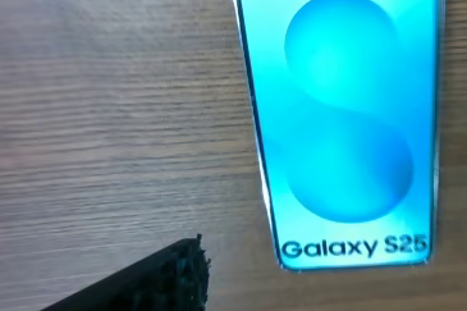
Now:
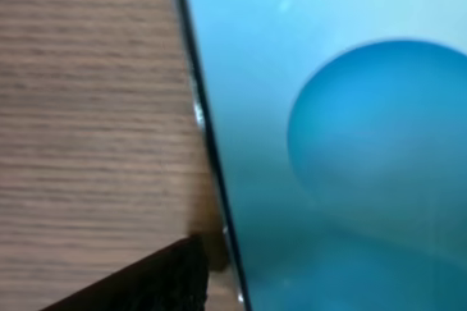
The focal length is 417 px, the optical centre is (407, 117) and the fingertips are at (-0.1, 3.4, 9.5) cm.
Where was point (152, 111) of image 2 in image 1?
[210, 48]
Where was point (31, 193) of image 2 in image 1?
[136, 107]
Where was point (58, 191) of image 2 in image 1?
[152, 104]
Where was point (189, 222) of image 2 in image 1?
[228, 118]
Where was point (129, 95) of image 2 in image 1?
[198, 39]
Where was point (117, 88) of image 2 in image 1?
[191, 36]
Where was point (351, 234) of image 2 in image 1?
[324, 110]
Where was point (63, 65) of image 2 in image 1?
[164, 25]
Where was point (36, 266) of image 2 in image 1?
[131, 162]
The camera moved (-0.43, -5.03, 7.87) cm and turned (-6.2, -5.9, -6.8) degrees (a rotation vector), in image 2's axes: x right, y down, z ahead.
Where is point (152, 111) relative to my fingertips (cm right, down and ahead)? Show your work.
Same point in image 1: (210, 48)
Lens distortion: small
Without the rotation = (210, 48) rotated by (6.2, 5.9, 6.8) degrees = (268, -16)
Disparity in y = -16 - 111 = -127 px
Pixels from centre = -16 - 117 = -133 px
Depth = (focal length * move down - pixels from centre * move ahead) / disparity = (417 * (-5.03) - (-133) * 7.87) / (-127) = (-2097.51 - (-1046.71)) / (-127) = -1050.8 / (-127) = 8.3 cm
Right of the camera = (x - centre x) * depth / focal length = (152 - 407) * 8.3 / 417 = -5.1 cm
Down from the camera = (y - centre y) * depth / focal length = (111 - 117) * 8.3 / 417 = -0.1 cm
Offset = (right, down, depth) - fingertips = (-5.1, -0.1, 8.3) - (-0.1, 3.4, 9.5) = (-5.0, -3.5, -1.2) cm
If I closed now, would that point be between the fingertips? no
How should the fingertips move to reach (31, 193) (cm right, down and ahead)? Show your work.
Same point in image 1: (136, 107)
Lens distortion: small
Without the rotation = (136, 107) rotated by (6.2, 5.9, 6.8) degrees = (196, 35)
Disparity in x = 196 - 31 = 165 px
Pixels from centre = 196 - 407 = -211 px
Depth = (focal length * move right - pixels from centre * move ahead) / disparity = (417 * (-0.43) - (-211) * 7.87) / 165 = (-179.31 - (-1660.57)) / 165 = 1481.26 / 165 = 9.0 cm
Right of the camera = (x - centre x) * depth / focal length = (31 - 407) * 9.0 / 417 = -8.1 cm
Down from the camera = (y - centre y) * depth / focal length = (193 - 117) * 9.0 / 417 = 1.6 cm
Offset = (right, down, depth) - fingertips = (-8.1, 1.6, 9.0) - (-0.1, 3.4, 9.5) = (-8.0, -1.8, -0.5) cm
If I closed now, would that point be between the fingertips? no
